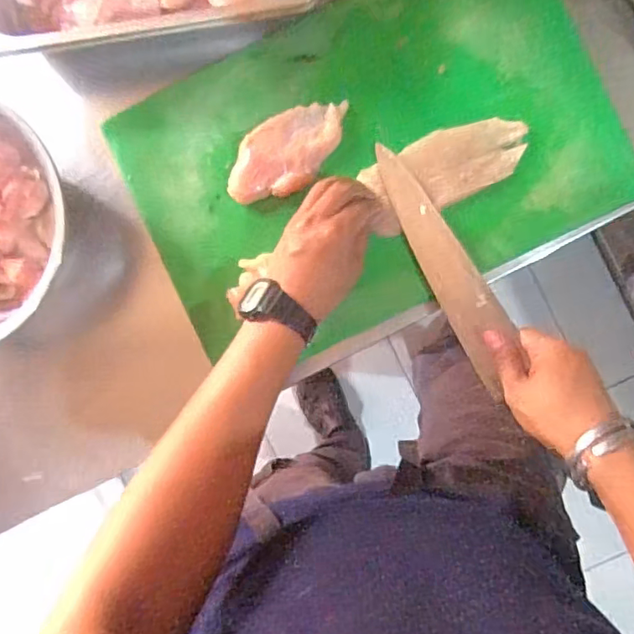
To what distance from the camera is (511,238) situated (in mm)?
516

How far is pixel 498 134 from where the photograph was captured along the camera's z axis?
510 mm

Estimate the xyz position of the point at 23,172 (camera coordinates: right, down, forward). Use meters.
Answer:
(-0.289, -0.143, 0.543)

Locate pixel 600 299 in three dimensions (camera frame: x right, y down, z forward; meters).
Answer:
(0.679, -0.041, 1.309)

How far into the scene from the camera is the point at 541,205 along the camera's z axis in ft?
1.697

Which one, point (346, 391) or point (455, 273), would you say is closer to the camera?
point (455, 273)

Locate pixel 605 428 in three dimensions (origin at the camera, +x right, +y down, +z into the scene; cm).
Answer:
(22.3, 8.6, 42.4)

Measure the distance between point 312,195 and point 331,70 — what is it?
0.460ft

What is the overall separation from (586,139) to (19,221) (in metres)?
0.552

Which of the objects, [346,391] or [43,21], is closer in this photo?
[43,21]

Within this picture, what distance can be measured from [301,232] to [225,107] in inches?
7.07

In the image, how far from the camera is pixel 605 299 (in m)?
1.305

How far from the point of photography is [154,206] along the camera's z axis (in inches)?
21.42

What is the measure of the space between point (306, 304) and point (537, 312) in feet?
3.353

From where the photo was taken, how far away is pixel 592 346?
1.326m

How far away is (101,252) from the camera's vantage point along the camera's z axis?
22.87 inches

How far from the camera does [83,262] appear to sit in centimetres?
57.4

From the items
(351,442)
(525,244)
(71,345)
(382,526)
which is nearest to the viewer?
(382,526)

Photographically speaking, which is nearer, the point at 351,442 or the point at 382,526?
the point at 382,526

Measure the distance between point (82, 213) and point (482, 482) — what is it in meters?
0.492

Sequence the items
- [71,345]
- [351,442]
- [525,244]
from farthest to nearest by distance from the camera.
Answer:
[351,442] → [71,345] → [525,244]

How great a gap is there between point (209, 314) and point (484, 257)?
0.885 feet

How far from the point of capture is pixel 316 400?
1337 millimetres
